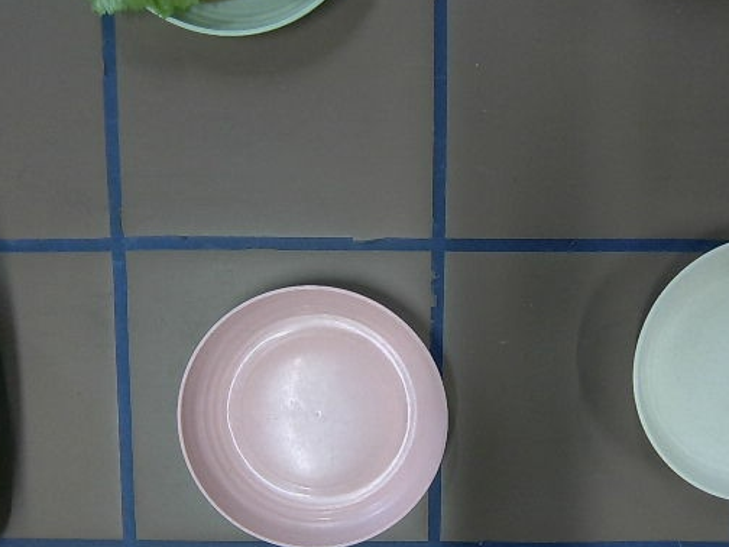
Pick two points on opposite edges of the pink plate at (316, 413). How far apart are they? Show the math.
Actual size ≈ 20.4 cm
Edge pixels: (178, 418), (446, 418)
Apparent size = 446 - 178 = 268 px
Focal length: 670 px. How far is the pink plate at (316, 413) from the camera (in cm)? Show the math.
Depth = focal length · actual size / apparent size = 670 · 20.4 / 268 = 51.0 cm
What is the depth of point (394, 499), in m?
0.526
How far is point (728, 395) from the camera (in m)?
0.520
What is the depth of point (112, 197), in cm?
50.7
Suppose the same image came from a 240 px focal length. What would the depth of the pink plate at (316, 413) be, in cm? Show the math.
Depth = focal length · actual size / apparent size = 240 · 20.4 / 268 = 18.3 cm
